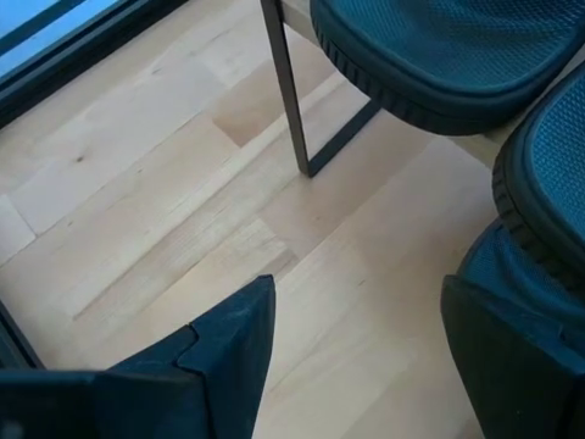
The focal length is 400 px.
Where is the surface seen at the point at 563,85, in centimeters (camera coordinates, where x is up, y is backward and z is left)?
(3.4, -9.7, -7.0)

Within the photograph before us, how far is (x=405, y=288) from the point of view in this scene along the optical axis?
9.87 inches

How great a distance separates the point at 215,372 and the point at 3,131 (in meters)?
0.339

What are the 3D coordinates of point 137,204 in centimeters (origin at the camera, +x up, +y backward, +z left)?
(1.1, -28.6, 11.0)

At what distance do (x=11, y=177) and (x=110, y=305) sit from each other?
0.427ft

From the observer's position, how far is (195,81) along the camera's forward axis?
12.39 inches

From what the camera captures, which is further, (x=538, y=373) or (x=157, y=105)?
(x=157, y=105)

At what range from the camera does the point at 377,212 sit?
269 mm

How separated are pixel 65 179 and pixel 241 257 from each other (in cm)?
14.7

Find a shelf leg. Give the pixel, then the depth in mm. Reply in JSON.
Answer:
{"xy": [284, 84], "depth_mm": 192}

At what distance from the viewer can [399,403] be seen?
23.0 cm

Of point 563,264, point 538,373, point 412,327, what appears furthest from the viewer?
point 412,327

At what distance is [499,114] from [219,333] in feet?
0.285

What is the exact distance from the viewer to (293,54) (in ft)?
1.034

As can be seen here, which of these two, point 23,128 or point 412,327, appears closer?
point 412,327

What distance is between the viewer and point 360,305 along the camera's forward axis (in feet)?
0.820

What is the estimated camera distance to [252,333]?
0.084m

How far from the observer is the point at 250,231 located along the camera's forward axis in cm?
27.2
